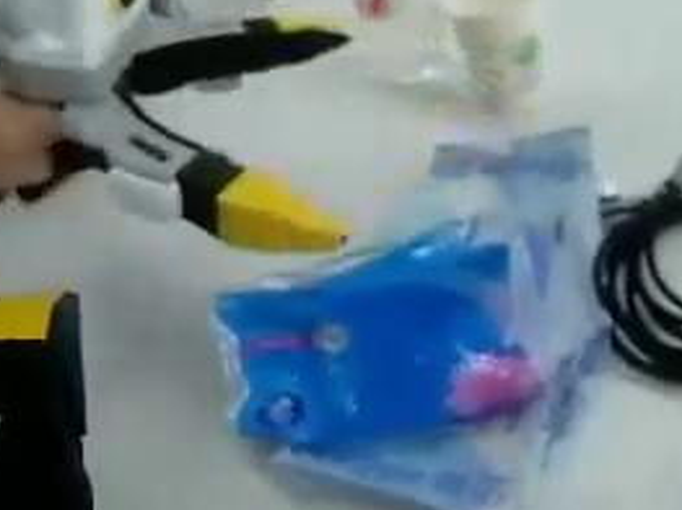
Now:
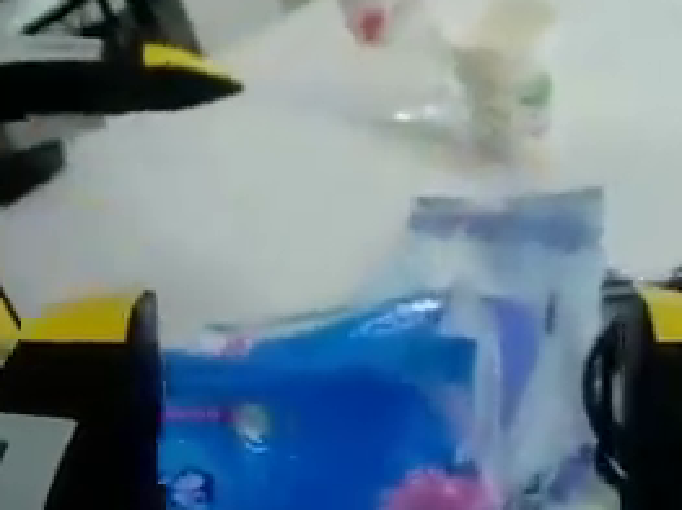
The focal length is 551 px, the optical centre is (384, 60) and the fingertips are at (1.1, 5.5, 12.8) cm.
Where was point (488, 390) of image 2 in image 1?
[523, 286]
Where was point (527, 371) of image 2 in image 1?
[549, 272]
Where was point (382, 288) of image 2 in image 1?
[414, 223]
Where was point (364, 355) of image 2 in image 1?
[416, 273]
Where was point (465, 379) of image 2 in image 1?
[502, 278]
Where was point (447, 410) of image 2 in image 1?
[490, 307]
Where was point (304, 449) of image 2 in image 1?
[377, 357]
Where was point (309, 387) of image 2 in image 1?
[375, 304]
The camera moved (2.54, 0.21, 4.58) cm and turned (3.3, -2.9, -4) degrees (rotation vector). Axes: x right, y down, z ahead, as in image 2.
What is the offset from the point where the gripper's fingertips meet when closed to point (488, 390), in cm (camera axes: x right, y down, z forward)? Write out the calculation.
Same point in image 1: (523, 286)
Lens distortion: too large to triangulate
Depth ≈ 14.4 cm
Right of the camera ≈ 3.2 cm
Down from the camera ≈ 10.1 cm
From the fingertips = (right, down, depth) - fingertips = (3.2, 10.1, 14.4) - (1.1, 5.5, 12.8) = (2.1, 4.6, 1.6) cm
Between the fingers? no
